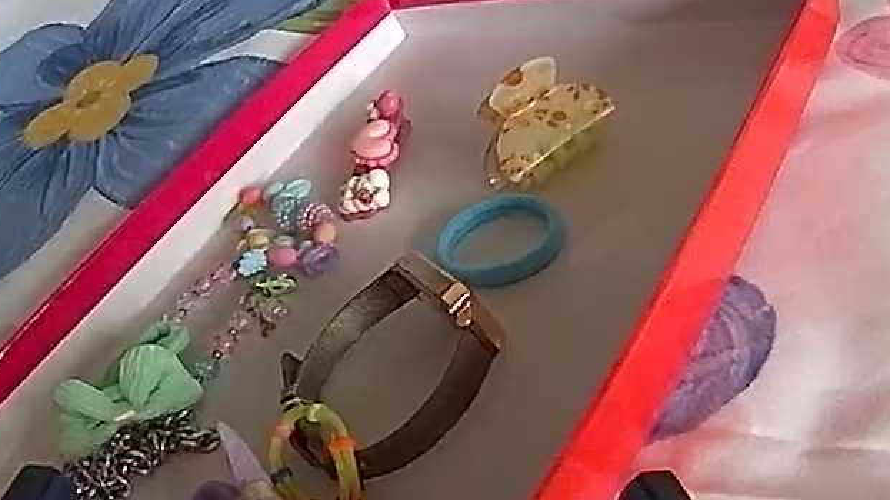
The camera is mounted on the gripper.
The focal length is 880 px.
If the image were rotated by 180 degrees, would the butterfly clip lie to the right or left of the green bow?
left

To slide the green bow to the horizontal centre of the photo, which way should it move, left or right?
right

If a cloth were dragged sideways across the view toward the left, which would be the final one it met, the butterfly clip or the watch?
the watch

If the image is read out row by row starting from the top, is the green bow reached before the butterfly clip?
no

